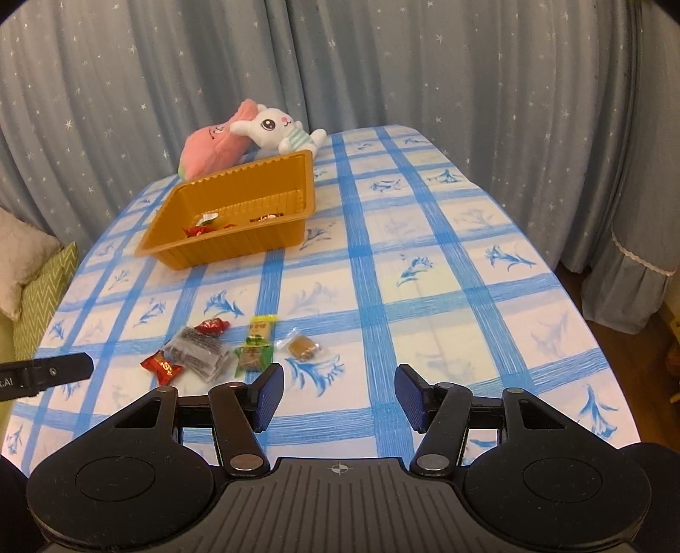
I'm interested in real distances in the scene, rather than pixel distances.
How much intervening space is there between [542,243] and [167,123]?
1415 millimetres

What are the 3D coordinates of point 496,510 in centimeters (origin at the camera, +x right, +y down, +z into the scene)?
(2.7, 3.7, 4.0)

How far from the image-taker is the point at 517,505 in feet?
0.131

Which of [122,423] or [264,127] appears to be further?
[264,127]

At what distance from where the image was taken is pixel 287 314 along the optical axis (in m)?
0.342

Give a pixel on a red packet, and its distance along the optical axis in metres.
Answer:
(162, 365), 0.296 metres

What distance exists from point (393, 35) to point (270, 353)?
2.812 ft

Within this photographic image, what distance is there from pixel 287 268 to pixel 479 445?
0.982 feet

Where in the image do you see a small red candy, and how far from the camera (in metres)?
[211,326], 0.317 metres

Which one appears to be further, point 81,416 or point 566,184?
point 566,184

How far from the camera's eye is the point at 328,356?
29.5cm

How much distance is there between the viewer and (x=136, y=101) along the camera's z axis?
65.8 centimetres

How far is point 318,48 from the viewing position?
25.32 inches

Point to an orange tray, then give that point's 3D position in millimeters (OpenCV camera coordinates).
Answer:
(170, 204), at (-294, -156, 482)

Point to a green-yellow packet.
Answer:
[257,343]

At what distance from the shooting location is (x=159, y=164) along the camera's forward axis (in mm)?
817

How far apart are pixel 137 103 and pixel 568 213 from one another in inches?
59.34

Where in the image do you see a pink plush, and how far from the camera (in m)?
(213, 143), 0.594 m

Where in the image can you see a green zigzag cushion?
(43, 294)

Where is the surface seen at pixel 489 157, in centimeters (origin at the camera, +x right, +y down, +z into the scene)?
(52.3, -47.8, 95.3)

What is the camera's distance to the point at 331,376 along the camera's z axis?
28.0cm

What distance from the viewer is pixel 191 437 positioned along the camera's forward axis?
24.2 cm

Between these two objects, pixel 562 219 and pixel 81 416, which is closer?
pixel 81 416
